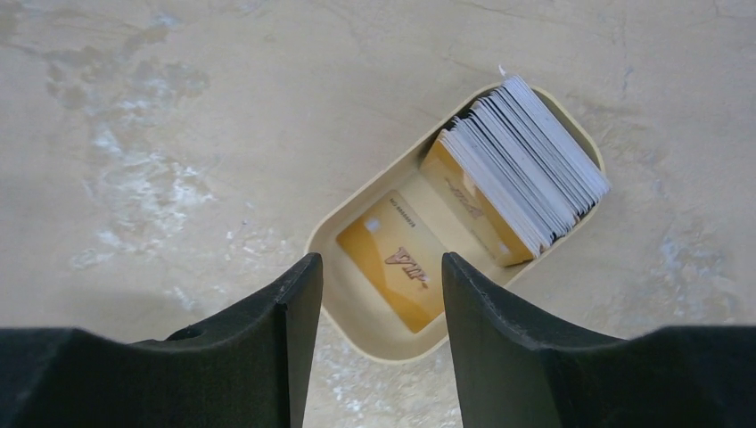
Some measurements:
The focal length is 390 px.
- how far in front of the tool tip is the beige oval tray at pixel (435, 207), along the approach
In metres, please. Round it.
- Around 0.10 metres to go.
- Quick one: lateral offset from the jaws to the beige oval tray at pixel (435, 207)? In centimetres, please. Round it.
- Estimate: 4 centimetres right.
